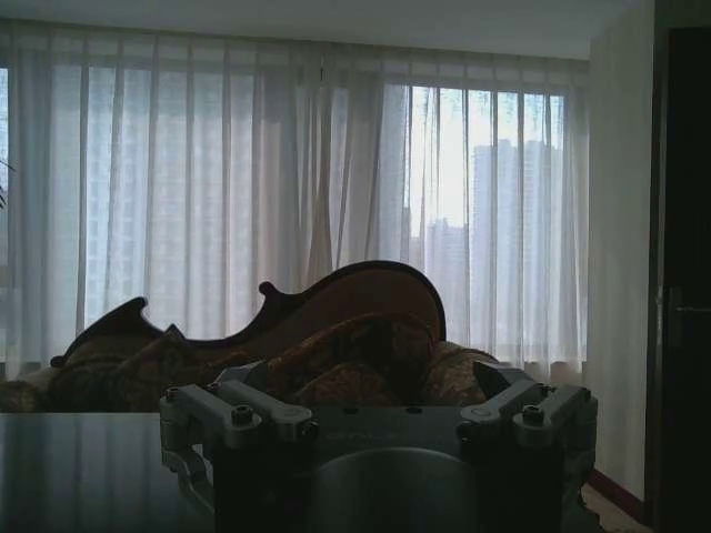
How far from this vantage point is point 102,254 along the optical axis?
8.057ft

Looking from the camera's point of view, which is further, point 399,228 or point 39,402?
point 399,228

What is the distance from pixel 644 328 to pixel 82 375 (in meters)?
2.25

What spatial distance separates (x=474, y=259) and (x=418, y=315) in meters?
0.92

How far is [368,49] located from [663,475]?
261.5cm

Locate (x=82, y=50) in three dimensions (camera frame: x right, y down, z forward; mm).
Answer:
(-1525, -1241, 2454)

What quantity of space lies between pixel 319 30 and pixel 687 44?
1.65 metres

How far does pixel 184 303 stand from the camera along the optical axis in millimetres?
2503

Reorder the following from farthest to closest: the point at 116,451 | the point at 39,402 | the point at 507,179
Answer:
the point at 507,179, the point at 39,402, the point at 116,451

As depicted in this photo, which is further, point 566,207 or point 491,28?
point 566,207

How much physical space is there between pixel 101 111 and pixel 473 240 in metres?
2.31

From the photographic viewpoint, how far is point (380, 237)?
104.00 inches

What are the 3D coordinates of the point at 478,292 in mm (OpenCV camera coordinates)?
(785, 149, 2679)

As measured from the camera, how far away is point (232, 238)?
2.53 metres

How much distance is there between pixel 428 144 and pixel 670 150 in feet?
4.23

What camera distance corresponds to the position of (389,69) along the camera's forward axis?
2.66 m

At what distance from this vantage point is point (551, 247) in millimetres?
2752

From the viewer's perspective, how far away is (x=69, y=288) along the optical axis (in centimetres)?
243.6

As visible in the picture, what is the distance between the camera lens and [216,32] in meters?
2.38

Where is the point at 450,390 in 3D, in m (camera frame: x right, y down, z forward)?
(0.322, 0.394, 1.401)

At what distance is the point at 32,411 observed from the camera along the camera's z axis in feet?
4.70

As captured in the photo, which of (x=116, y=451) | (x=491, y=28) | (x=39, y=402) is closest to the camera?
(x=116, y=451)

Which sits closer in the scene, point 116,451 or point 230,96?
point 116,451
